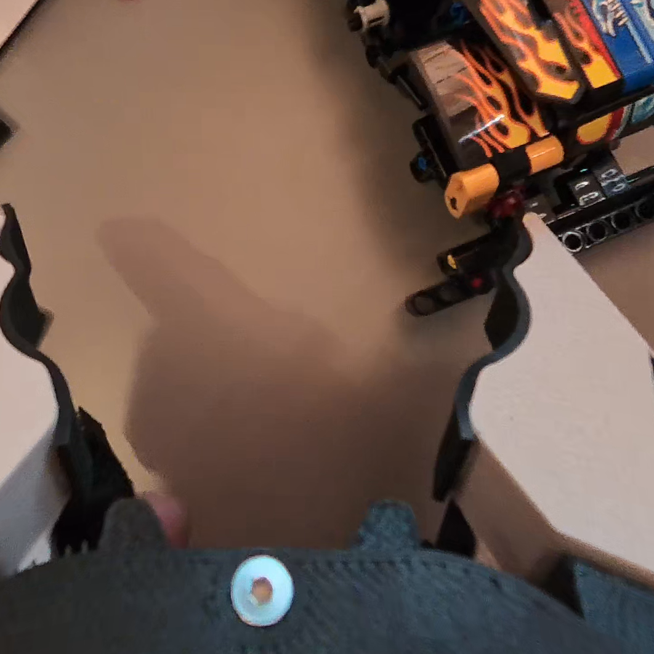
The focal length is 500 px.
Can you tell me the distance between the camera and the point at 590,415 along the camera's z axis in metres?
0.08

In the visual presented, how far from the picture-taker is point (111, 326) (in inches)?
6.24

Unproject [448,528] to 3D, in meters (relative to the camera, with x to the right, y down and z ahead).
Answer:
(0.032, 0.055, 0.162)

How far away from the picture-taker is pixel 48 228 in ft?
0.52

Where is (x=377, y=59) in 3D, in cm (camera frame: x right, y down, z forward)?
(1.5, -8.7, 14.8)

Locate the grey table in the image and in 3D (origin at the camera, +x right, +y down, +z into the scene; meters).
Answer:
(199, 103), at (-0.048, -0.083, 0.165)

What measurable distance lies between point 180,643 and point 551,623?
0.04m

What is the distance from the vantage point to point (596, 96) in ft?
0.36

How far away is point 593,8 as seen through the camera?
0.355ft

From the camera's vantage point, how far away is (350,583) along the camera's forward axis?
55 millimetres

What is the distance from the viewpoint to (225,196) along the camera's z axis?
0.537 feet

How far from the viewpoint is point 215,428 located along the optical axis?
0.16m
